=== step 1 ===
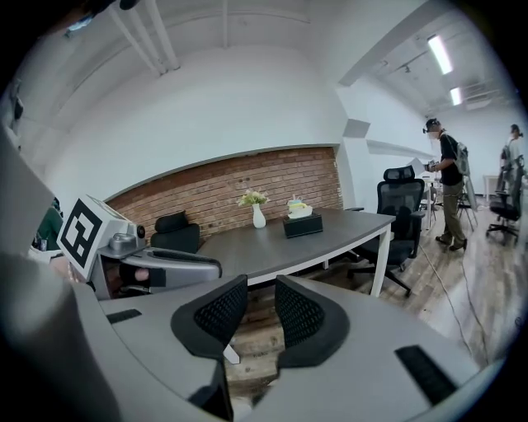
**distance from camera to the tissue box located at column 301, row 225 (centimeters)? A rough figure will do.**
Around 64 cm

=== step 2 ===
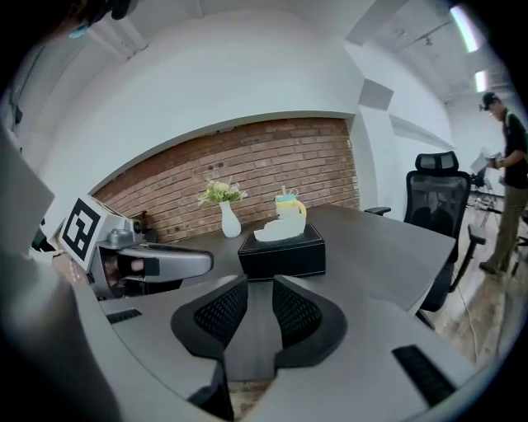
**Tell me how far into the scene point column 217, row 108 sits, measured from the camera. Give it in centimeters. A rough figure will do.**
Around 58 cm

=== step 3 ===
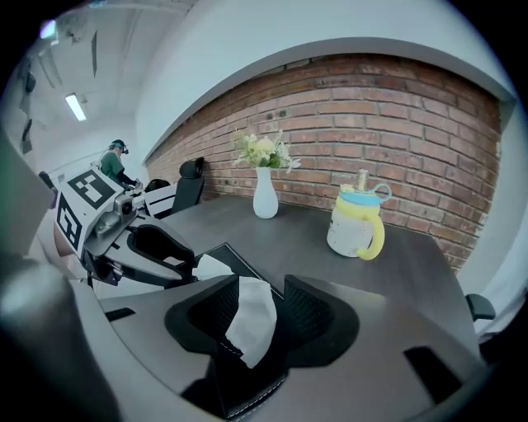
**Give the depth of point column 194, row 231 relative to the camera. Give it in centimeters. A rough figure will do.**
Around 45 cm

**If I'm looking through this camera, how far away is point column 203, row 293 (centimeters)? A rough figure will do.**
Around 7 cm

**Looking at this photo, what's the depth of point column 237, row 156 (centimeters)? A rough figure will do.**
Around 73 cm

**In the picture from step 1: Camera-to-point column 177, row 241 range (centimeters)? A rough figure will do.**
Around 91 cm

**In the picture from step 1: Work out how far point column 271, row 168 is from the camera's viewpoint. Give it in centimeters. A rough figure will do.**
Around 119 cm

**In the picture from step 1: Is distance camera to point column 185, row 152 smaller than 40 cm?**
No

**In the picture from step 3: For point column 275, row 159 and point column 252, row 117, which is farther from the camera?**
Point column 252, row 117

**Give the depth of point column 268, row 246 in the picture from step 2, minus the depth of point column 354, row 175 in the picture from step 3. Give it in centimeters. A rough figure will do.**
-13 cm

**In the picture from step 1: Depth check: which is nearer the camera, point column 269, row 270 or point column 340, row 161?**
Point column 269, row 270

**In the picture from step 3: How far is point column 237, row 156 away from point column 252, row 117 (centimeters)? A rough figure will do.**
Around 25 cm

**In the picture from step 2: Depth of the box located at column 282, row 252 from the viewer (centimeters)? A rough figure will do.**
Around 27 cm

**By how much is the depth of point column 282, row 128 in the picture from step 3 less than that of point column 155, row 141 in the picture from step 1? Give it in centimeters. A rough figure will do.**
30 cm

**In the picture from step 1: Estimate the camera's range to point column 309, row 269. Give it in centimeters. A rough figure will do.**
Around 137 cm

